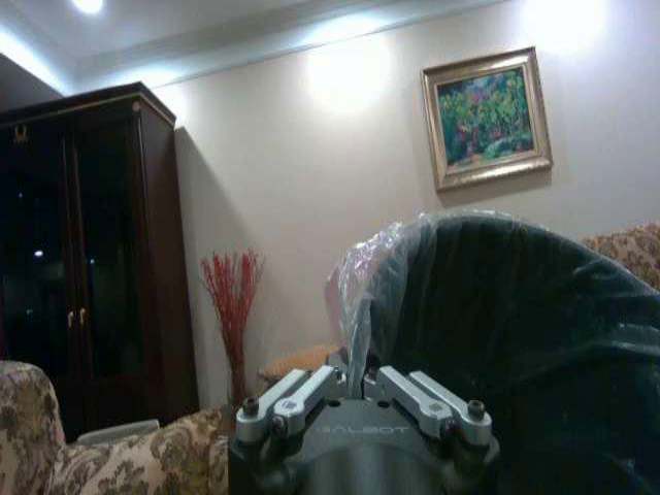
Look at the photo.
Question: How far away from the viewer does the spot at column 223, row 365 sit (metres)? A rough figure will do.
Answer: 2.25

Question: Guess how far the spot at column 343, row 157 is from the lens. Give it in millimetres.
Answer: 2314

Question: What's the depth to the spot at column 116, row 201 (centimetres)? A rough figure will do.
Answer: 194

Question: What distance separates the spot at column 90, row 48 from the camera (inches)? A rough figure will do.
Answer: 93

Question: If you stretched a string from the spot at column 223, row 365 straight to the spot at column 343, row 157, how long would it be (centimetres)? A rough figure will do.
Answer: 135

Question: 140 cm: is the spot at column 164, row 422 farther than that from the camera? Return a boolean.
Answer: true

